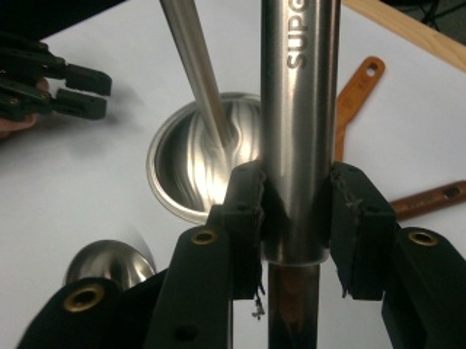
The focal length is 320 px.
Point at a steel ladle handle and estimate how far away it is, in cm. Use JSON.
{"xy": [176, 16], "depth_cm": 17.2}
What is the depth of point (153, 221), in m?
0.269
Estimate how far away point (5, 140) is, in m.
0.330
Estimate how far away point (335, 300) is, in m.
0.227
